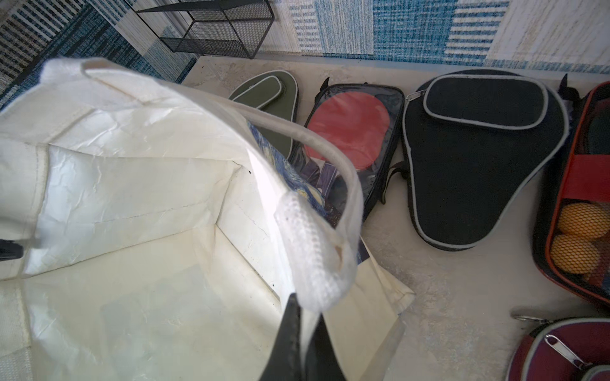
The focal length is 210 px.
Of the black case at [479, 158] and the green case at [260, 95], the one nearer the lens is the black case.
Between the black case at [479, 158] and the green case at [260, 95], the distance is 45.1 centimeters.
In reality, the black case at [479, 158] is 24.6 centimeters wide.
